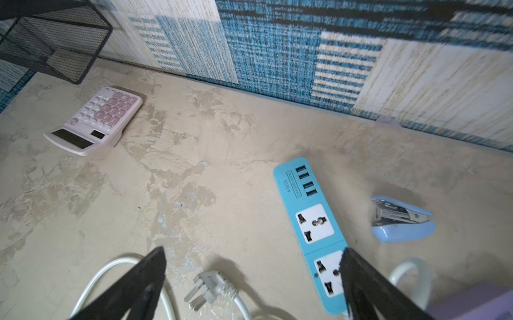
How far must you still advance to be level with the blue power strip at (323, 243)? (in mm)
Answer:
Around 81 mm
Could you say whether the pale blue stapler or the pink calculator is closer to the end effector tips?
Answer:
The pale blue stapler
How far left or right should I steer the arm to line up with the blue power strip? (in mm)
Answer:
Right by 78 mm
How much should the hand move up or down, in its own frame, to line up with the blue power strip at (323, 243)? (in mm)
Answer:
Down by 85 mm
